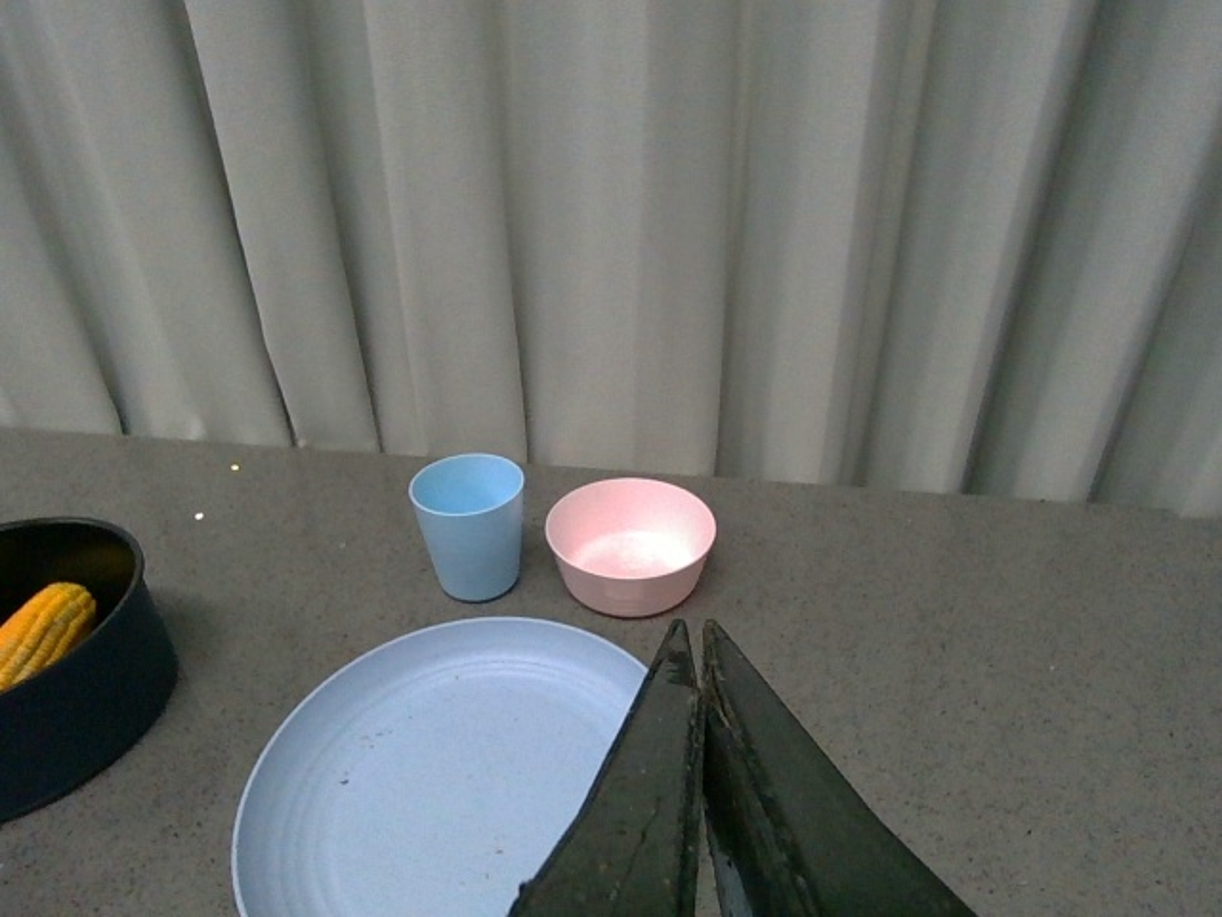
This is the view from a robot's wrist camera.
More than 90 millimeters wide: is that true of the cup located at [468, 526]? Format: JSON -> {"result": false}
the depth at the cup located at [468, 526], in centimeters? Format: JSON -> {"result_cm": 48.7}
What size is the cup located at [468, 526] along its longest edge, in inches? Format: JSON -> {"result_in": 4.1}
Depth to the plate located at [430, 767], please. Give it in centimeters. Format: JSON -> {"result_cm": 41.3}
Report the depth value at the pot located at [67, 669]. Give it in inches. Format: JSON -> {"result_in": 15.0}
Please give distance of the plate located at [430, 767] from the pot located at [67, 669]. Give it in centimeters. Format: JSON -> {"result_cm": 18.9}
